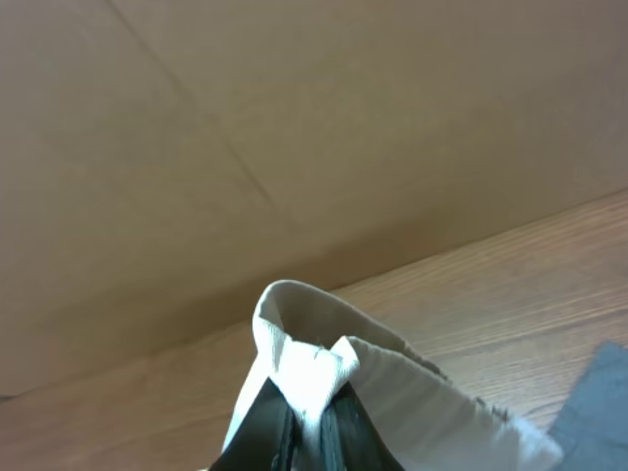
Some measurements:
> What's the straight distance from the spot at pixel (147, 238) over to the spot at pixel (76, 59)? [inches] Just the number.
10.4
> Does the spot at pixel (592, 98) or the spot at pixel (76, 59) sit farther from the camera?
spot at pixel (592, 98)
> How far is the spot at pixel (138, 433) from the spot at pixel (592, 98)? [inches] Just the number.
34.0
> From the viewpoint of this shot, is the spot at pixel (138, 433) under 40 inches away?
Yep
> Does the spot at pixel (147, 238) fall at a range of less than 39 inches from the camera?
Yep
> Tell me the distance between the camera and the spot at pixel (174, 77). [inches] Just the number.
15.7
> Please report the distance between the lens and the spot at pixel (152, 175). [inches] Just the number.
19.3
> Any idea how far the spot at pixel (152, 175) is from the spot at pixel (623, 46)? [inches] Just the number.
20.7
